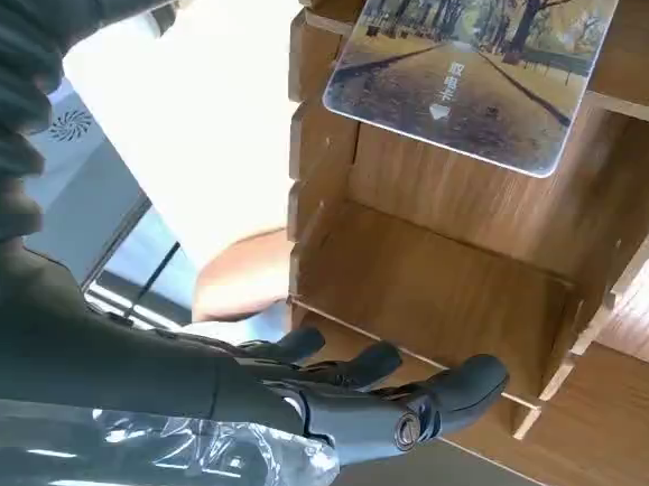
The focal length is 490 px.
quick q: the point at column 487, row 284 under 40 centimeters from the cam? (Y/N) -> Y
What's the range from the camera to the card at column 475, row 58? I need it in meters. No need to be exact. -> 0.12 meters
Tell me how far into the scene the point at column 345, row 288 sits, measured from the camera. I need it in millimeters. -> 199 millimeters
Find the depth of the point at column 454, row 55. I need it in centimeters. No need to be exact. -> 12 centimeters
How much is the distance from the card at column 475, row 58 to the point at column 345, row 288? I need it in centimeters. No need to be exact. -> 11 centimeters
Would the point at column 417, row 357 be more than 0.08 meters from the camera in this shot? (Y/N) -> Y
